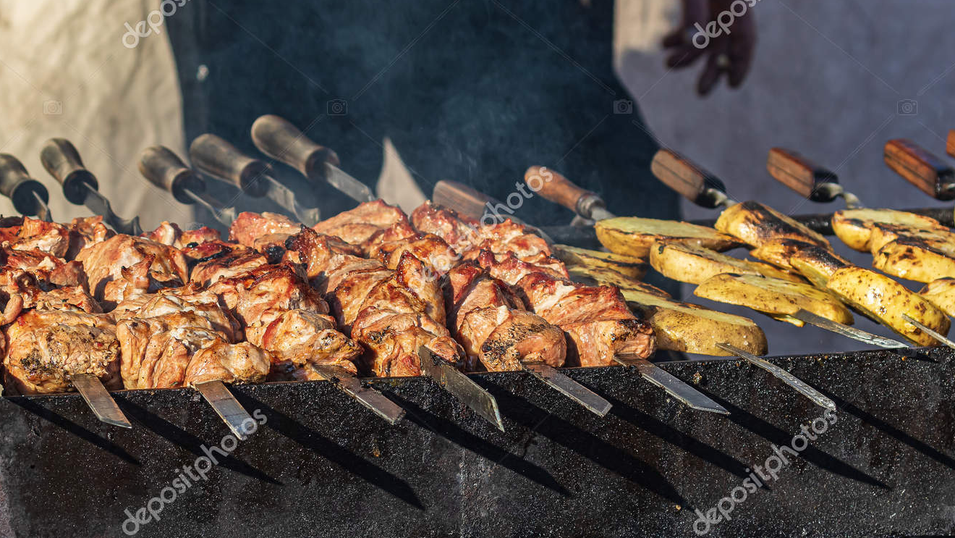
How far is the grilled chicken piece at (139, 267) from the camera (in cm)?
341.8
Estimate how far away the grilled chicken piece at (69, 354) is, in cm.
269.3
